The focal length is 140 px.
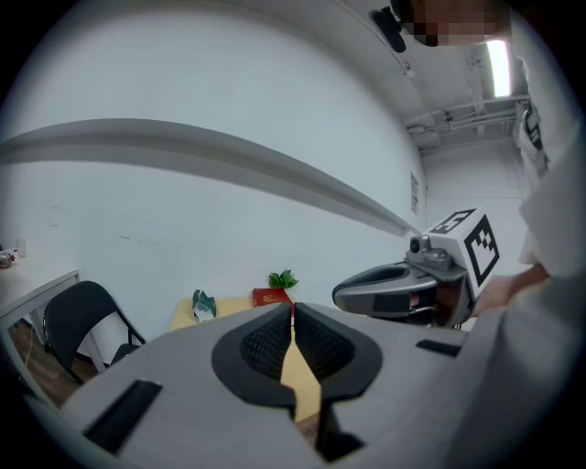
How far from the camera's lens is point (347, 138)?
0.828 metres

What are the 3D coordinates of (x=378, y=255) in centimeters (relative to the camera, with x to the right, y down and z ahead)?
(95.0, 23.2, 138.8)

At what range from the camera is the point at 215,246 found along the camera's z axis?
0.637 m

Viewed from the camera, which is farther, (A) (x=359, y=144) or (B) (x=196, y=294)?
(A) (x=359, y=144)

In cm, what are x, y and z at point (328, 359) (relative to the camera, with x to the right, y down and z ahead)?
(2.0, 7.3, 6.2)

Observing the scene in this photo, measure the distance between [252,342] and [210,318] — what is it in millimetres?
550

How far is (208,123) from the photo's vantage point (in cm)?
42.5

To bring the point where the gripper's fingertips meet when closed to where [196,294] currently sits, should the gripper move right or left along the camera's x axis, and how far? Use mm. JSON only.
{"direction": "left", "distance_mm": 407}

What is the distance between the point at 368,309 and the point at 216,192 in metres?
0.734

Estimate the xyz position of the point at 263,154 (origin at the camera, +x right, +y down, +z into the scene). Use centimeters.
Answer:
(-14.9, -39.7, 62.0)

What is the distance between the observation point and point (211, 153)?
0.580 m

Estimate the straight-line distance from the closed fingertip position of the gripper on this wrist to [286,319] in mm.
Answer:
24

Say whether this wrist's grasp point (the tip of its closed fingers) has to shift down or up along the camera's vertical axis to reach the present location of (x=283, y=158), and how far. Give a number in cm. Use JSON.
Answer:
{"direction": "up", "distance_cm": 43.7}

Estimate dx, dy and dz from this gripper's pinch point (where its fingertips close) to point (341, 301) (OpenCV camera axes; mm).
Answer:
(43, 17, 21)

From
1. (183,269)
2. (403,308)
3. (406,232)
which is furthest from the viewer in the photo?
(406,232)

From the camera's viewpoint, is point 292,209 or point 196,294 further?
point 292,209

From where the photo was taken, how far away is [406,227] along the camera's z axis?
1.671 meters

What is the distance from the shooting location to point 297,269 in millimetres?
878

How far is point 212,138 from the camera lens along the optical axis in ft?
1.629

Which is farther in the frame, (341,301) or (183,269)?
(183,269)

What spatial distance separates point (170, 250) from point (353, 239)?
1.270 metres

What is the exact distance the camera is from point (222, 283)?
0.661 m

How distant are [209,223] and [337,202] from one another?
0.871m

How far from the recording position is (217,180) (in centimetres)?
61.5

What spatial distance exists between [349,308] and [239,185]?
2.363 ft

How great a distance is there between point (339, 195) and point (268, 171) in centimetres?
57.1

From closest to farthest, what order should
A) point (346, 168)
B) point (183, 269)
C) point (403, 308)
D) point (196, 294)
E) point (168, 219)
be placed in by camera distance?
point (403, 308) → point (196, 294) → point (168, 219) → point (183, 269) → point (346, 168)
